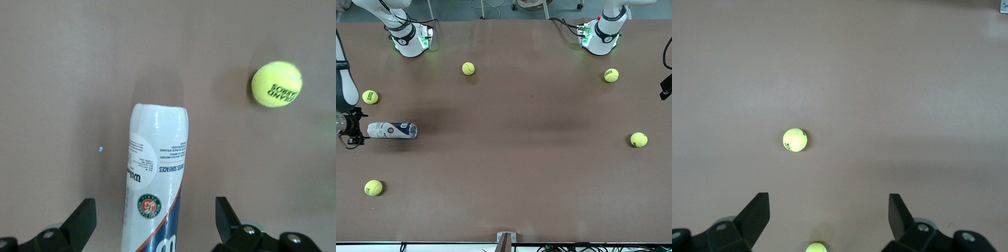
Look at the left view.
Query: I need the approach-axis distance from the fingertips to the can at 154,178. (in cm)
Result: 7.0
